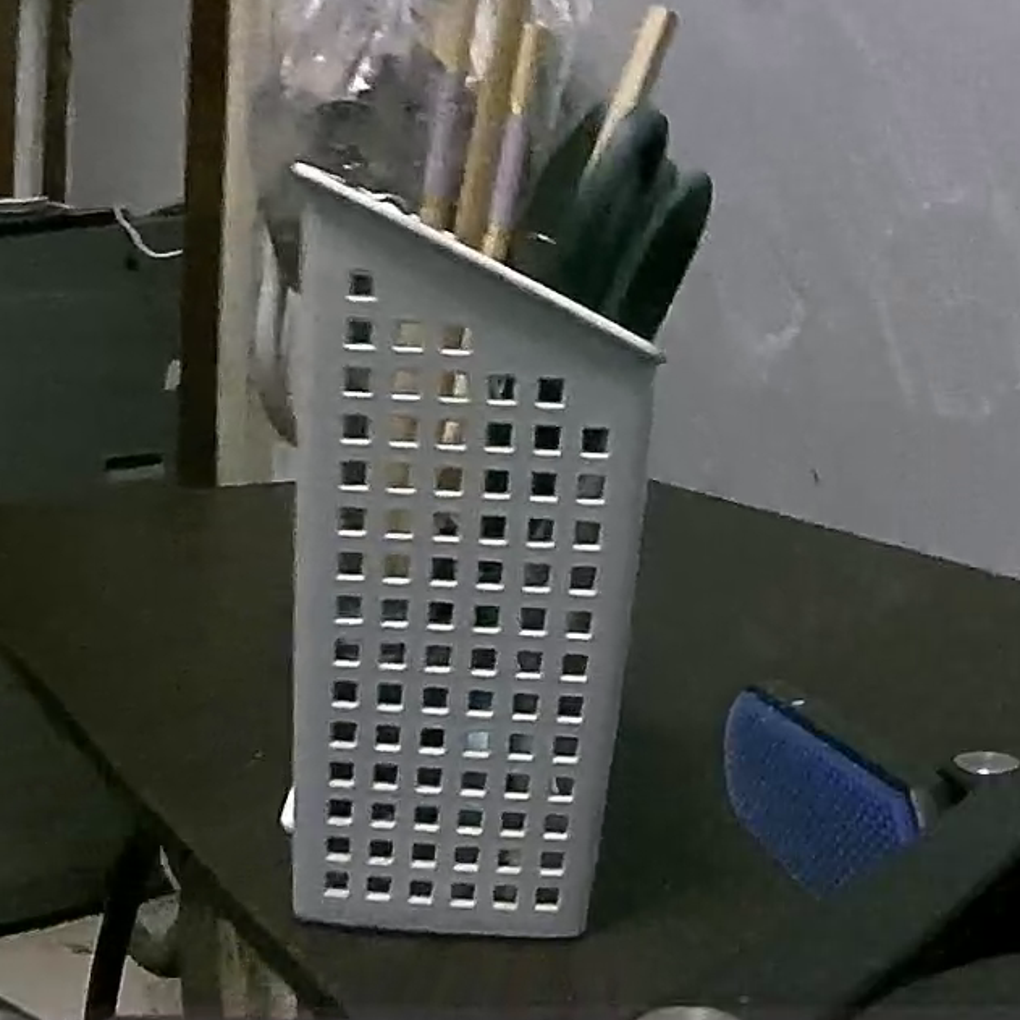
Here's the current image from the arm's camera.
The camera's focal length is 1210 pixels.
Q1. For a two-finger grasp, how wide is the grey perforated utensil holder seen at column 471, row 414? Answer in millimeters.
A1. 73 mm

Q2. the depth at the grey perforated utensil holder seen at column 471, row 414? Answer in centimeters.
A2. 24.9 cm

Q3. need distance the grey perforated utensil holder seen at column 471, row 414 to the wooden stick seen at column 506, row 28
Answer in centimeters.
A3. 11.5 cm

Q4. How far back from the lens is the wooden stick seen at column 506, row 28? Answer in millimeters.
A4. 302 mm

